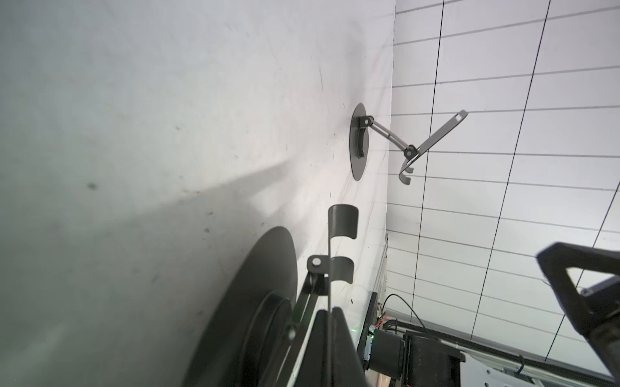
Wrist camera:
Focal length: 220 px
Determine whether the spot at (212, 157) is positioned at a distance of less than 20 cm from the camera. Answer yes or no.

yes

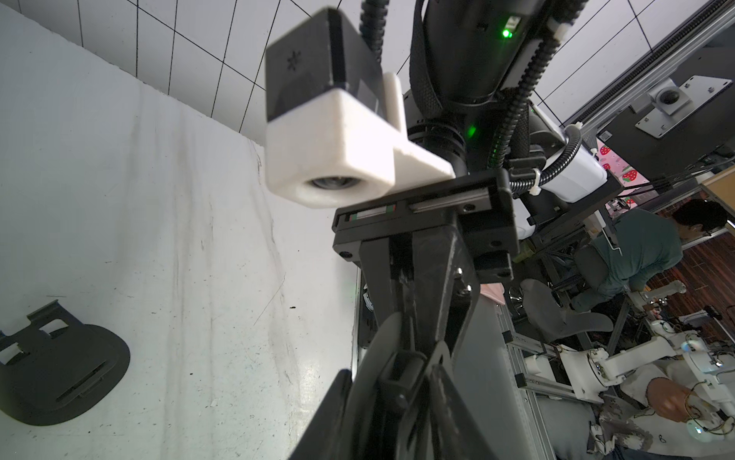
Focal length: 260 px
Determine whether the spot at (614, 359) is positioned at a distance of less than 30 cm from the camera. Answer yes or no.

no

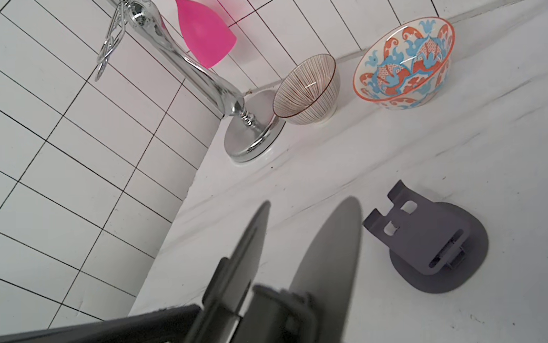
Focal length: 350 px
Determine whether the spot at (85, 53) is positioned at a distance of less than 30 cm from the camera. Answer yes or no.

no

